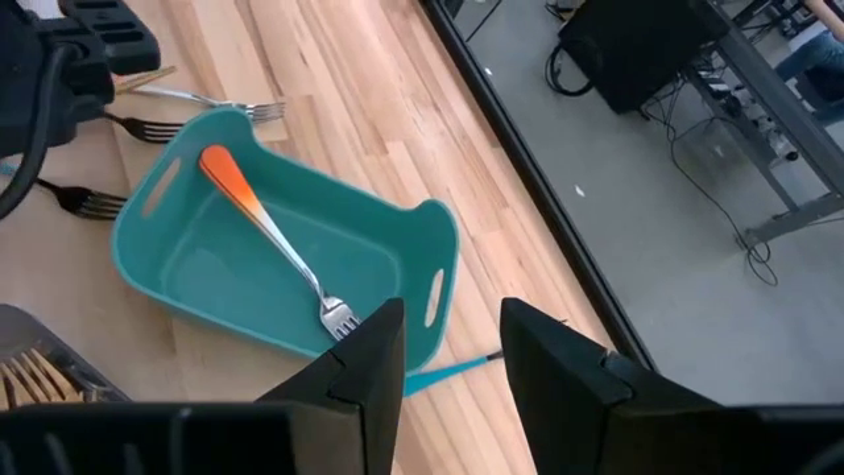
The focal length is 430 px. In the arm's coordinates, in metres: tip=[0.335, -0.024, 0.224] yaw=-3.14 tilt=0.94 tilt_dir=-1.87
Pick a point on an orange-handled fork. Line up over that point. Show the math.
Orange-handled fork: at (273, 234)
Going straight down, the gripper lands at: (306, 422)
Offset right in the image ≈ -0.046 m
Offset up in the image ≈ 0.124 m
Image right, in the arm's axes = (cos(yaw), sin(yaw)) = (cos(-3.14), sin(-3.14)) = (-1.000, -0.002)
Image up, in the arm's axes = (-sin(yaw), cos(yaw)) = (0.002, -1.000)
Move = offset right · image right + offset up · image up = -0.046 · (-1.000, -0.002) + 0.124 · (0.002, -1.000) = (0.046, -0.124) m
New position = tip + move = (0.335, -0.024) + (0.046, -0.124) = (0.381, -0.148) m
Length of the move = √(0.046² + (-0.124)²) = 0.132 m
Lined up before moving (within 0.02 m)? 0.132 ≥ 0.02, so no
